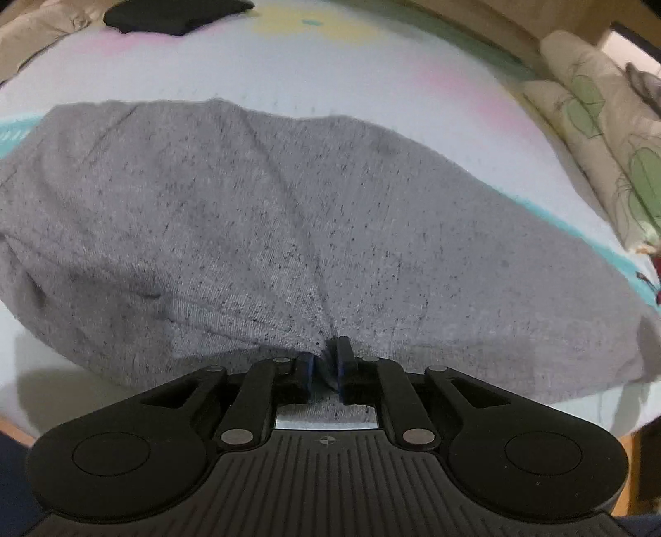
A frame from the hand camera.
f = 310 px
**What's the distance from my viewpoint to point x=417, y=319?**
~0.163 m

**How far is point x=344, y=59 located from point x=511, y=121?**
~0.318 m

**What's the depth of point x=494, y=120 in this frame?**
~0.396 m

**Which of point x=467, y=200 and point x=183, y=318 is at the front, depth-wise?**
point x=183, y=318

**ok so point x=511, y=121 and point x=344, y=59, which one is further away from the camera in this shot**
point x=511, y=121

